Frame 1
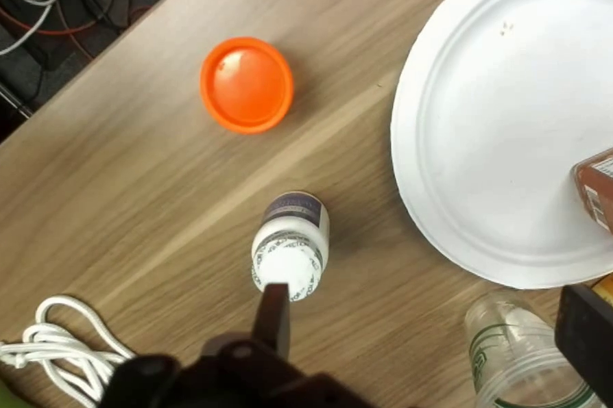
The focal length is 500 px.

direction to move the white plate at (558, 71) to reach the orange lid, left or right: left
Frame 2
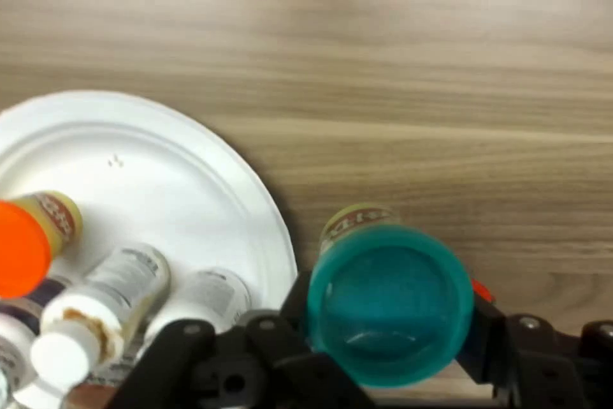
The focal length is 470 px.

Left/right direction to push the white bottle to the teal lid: right.
